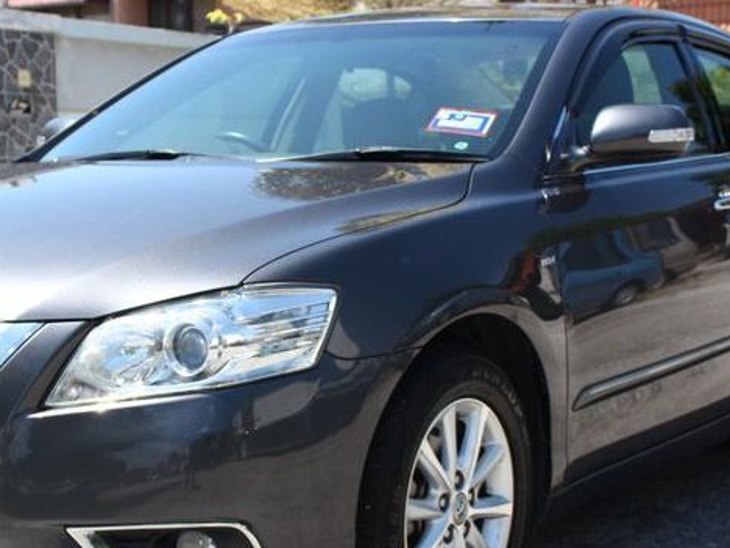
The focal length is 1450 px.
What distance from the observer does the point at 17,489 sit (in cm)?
280

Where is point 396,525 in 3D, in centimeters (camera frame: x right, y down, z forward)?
(7, 54, 313)

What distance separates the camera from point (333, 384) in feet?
9.72

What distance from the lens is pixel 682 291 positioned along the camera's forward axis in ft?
14.1

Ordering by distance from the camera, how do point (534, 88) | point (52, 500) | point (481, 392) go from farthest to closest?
point (534, 88), point (481, 392), point (52, 500)

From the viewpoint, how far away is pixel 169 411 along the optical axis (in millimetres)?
2806

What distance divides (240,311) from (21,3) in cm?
3392

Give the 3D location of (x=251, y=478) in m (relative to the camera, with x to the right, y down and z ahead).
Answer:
(-0.22, 0.41, 2.85)

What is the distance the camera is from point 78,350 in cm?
284

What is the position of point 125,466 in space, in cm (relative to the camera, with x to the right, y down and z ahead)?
(-47, 37, 279)

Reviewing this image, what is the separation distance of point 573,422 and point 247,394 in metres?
1.22

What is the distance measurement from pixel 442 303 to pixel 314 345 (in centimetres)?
41

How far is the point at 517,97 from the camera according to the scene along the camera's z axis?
4017 mm

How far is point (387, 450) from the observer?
3.11 meters

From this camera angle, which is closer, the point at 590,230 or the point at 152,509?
the point at 152,509

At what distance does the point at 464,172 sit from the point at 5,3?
6538mm

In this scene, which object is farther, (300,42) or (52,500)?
(300,42)

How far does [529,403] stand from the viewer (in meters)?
3.69

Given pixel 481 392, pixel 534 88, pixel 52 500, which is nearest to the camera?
pixel 52 500

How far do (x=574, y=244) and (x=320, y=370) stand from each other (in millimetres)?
1111

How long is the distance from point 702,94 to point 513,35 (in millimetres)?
955

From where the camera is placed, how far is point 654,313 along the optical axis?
4127 millimetres

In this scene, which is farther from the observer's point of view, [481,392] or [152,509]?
[481,392]
